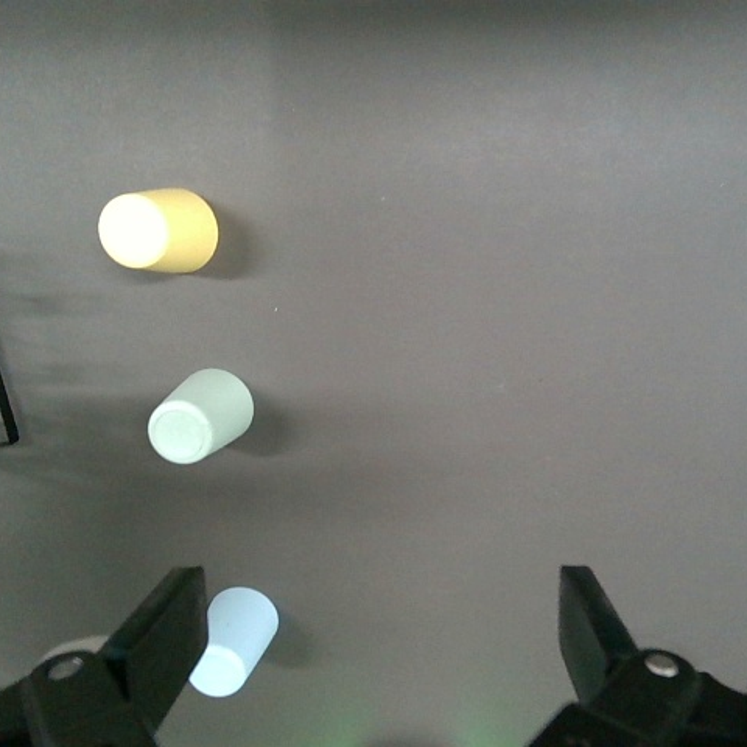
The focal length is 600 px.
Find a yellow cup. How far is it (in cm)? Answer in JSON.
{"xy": [159, 229], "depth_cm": 47.1}
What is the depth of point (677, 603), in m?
0.619
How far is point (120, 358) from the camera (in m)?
0.581
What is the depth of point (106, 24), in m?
0.509
